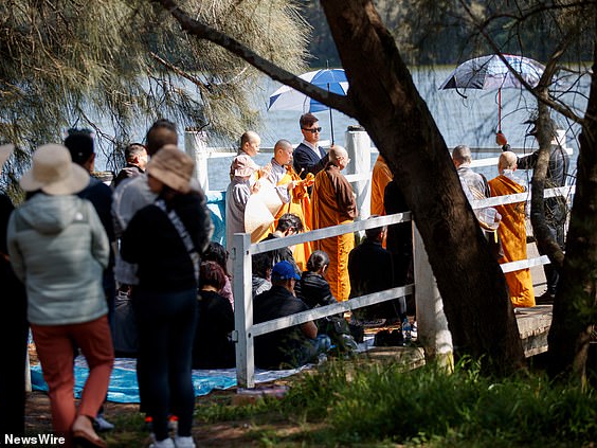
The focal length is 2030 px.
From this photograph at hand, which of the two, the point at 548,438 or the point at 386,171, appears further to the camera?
the point at 386,171

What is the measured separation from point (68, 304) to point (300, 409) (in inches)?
119

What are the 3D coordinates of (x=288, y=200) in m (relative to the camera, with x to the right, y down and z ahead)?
(-0.10, -0.23, 20.28)

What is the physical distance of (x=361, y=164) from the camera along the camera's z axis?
87.8 feet

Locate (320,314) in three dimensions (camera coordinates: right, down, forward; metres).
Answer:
(0.16, 0.64, 14.49)

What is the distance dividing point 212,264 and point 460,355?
2.87 m

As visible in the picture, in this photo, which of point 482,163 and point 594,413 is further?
point 482,163

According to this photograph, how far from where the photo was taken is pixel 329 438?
34.5 feet

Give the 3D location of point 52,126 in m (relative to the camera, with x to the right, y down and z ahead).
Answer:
(-1.97, -0.78, 16.24)

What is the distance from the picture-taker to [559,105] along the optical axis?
11.7 meters

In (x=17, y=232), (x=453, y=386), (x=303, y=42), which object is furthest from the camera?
(x=303, y=42)

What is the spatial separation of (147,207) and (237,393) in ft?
12.9

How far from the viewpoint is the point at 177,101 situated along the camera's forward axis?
1845 centimetres

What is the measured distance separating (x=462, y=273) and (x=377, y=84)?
1427mm

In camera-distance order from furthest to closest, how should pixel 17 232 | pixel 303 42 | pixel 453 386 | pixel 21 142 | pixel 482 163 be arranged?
1. pixel 482 163
2. pixel 303 42
3. pixel 21 142
4. pixel 453 386
5. pixel 17 232

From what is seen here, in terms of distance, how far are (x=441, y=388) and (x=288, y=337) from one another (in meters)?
3.75

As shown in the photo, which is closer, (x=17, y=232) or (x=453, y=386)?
(x=17, y=232)

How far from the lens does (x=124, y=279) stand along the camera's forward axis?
9.93 metres

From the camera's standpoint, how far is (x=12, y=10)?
1590 cm

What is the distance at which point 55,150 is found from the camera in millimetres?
9581

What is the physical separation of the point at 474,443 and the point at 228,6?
326 inches

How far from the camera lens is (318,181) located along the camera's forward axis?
20142mm

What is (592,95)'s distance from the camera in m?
12.2
